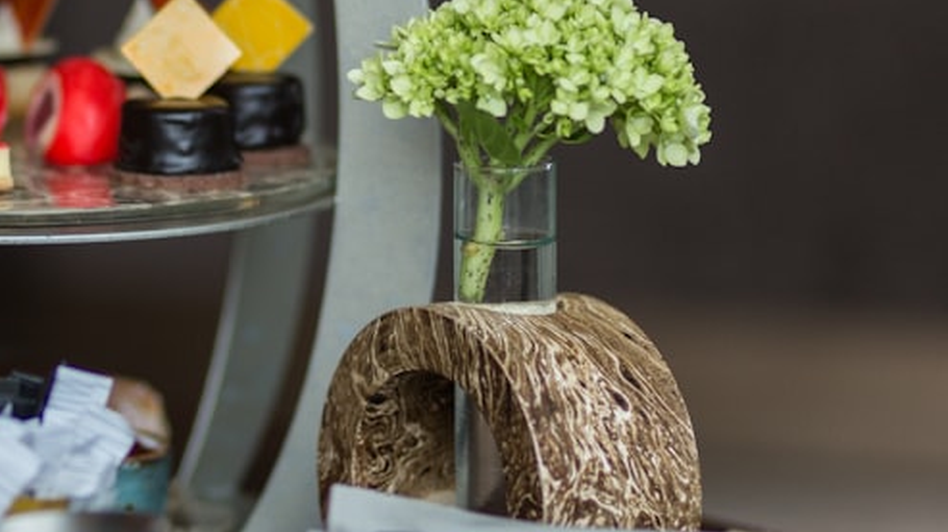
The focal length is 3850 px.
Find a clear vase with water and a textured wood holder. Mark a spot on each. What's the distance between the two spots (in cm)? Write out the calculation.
Clear vase with water: pixel (497, 281), depth ≈ 137.8 cm
Textured wood holder: pixel (529, 402), depth ≈ 130.7 cm
Difference in the image plane ≈ 4.0 cm
Depth difference = 137.8 − 130.7 = 7.1 cm
Straight-line distance = √(difference in the image plane² + depth difference²) = √(4.0² + 7.1²) = 8.1 cm
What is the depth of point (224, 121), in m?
1.508
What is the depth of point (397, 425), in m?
1.401
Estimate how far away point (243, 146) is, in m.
1.566
